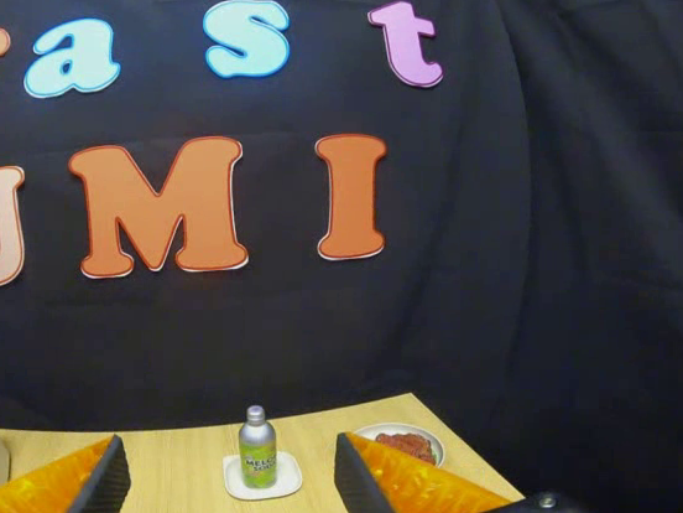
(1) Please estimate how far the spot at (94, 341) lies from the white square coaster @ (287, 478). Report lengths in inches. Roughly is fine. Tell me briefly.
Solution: It comes to 21 inches.
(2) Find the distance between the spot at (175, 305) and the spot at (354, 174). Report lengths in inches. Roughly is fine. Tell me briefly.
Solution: They're about 20 inches apart.
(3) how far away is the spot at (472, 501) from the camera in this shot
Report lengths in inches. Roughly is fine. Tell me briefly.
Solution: 4 inches or so.
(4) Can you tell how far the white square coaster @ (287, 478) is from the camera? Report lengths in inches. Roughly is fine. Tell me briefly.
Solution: The camera is 24 inches from the white square coaster @ (287, 478).
